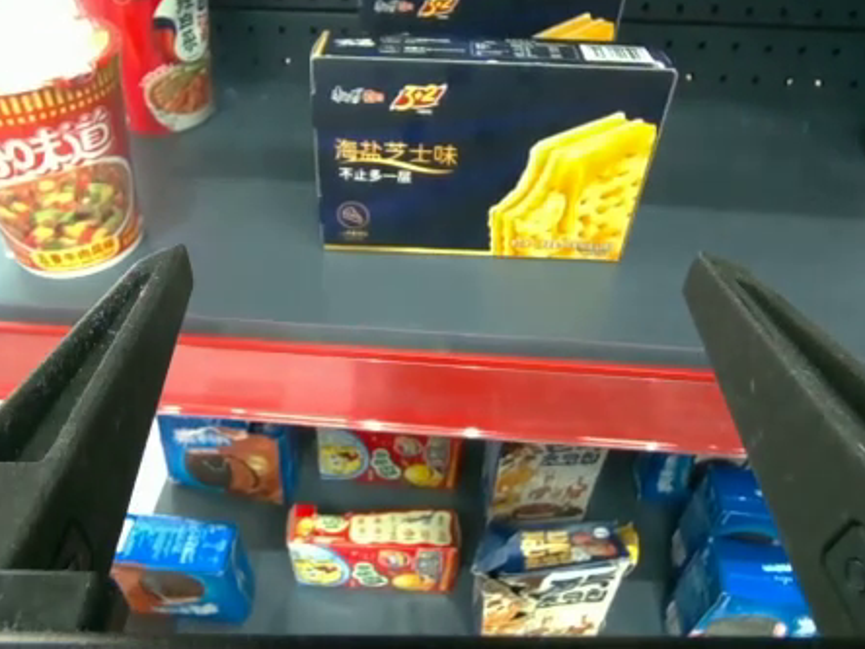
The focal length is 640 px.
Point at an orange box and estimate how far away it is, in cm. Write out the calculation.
Location: (355, 550)
Endpoints: (288, 544), (456, 551)
Span in pixels = sqrt((456 - 288)^2 + (551 - 544)^2) = 168 px
Physical span: about 15.0 cm
Depth = focal length * physical span / span in pixels = 640 * 15.0 / 168 = 57.1 cm
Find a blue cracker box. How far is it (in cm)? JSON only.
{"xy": [182, 572], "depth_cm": 53.6}
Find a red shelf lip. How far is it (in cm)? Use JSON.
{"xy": [489, 396], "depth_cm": 29.3}
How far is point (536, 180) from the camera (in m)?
0.30
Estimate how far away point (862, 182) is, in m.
0.40
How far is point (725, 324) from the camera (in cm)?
11.3
